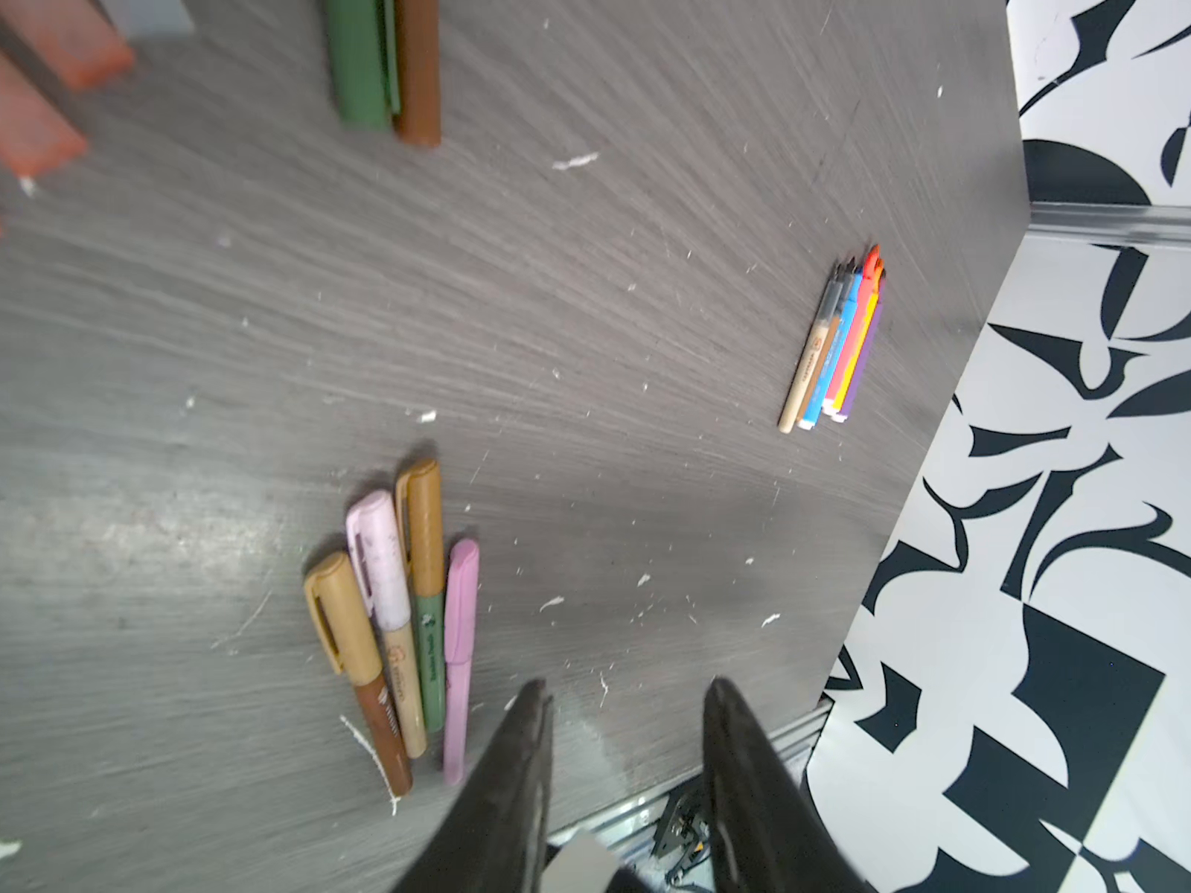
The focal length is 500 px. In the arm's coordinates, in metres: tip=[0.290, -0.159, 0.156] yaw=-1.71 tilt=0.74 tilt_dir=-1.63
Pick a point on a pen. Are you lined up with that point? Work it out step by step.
Pen: pixel (331, 590)
Going straight down, the gripper lands at: (370, 451)
Offset right in the image ≈ -0.025 m
Offset up in the image ≈ -0.043 m
Image right, in the arm's axes = (cos(yaw), sin(yaw)) = (cos(-1.71), sin(-1.71)) = (-0.139, -0.990)
Image up, in the arm's axes = (-sin(yaw), cos(yaw)) = (0.990, -0.139)
Move = offset right · image right + offset up · image up = -0.025 · (-0.139, -0.990) + (-0.043) · (0.990, -0.139) = (-0.039, 0.031) m
Target = tip + move = (0.290, -0.159) + (-0.039, 0.031) = (0.251, -0.128) m
Length of the move = √((-0.039)² + 0.031²) = 0.050 m
Lined up (within 0.02 m)? 0.050 ≥ 0.02, so no
